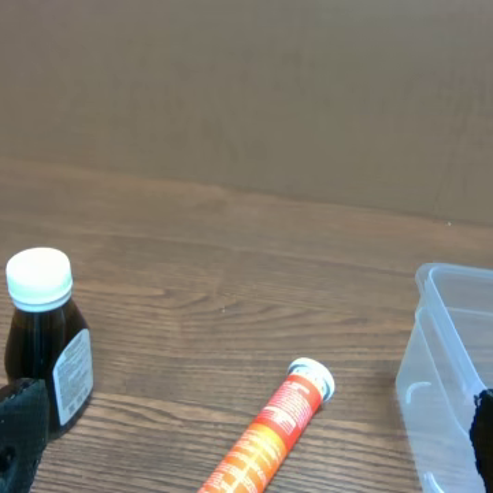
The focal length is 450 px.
teleop check: sideways distance from claw to the orange tube @ [247, 470]?
left: 0.006 meters

How far apart are the fingertips and the white cap @ [40, 269]?
approx. 0.162 meters

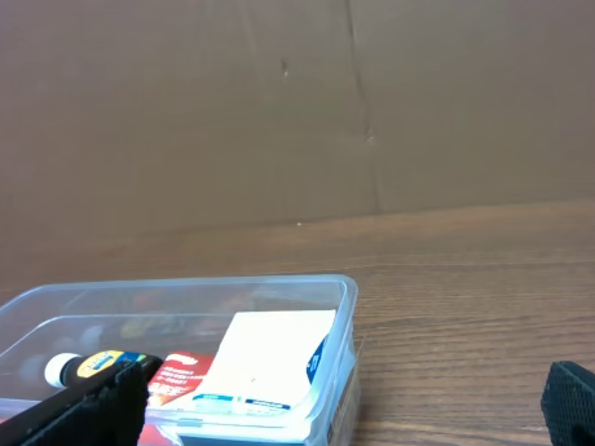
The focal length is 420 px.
teleop check: sideways distance from claw to the container @ [157, 317]?
left: 0.164 meters

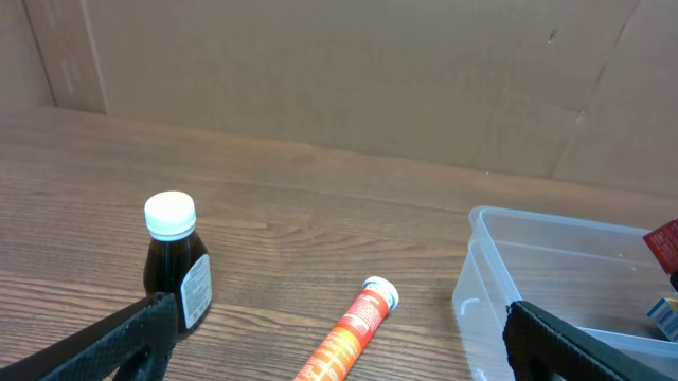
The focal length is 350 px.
teleop check: sideways distance from claw to the orange tube @ [331, 363]?
left: 0.006 meters

